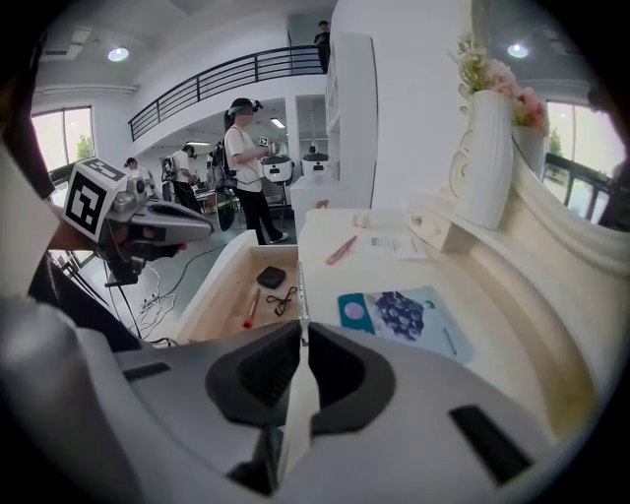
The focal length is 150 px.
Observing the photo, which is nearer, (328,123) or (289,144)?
(328,123)

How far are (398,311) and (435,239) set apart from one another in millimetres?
230

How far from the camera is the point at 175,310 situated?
1012 mm

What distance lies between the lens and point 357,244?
303 millimetres

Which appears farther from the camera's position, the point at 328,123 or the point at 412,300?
the point at 328,123

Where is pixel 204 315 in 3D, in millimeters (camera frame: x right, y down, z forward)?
(-198, 121, 239)

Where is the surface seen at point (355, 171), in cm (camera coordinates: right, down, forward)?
(33.4, -55.7, 92.5)

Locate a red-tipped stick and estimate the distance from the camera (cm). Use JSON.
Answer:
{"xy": [253, 308], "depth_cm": 34.0}

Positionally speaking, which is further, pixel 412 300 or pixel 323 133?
pixel 323 133

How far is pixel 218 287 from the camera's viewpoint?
290 millimetres

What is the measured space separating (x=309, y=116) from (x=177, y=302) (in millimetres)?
3876

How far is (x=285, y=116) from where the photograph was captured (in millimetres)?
2368

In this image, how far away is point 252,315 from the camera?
32.4cm

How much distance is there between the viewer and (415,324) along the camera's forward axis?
0.466ft

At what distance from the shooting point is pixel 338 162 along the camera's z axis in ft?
4.609

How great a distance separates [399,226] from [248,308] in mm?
453

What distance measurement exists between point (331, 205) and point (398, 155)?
1.852 ft

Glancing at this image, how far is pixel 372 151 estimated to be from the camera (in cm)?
83.8
